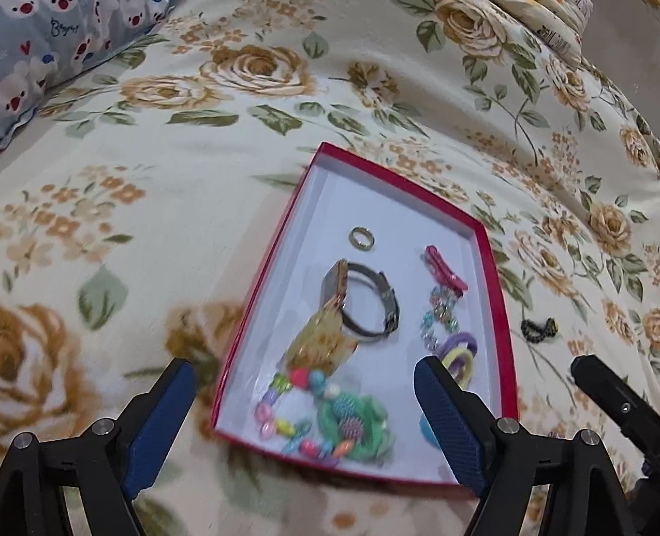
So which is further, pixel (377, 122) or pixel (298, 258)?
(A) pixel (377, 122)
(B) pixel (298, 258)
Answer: A
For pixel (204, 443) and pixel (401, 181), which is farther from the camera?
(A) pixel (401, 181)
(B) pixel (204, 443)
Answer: A
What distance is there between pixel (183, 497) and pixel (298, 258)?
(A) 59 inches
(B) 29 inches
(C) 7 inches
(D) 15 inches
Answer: C
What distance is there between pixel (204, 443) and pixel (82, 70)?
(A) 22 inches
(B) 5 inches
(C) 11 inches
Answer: A
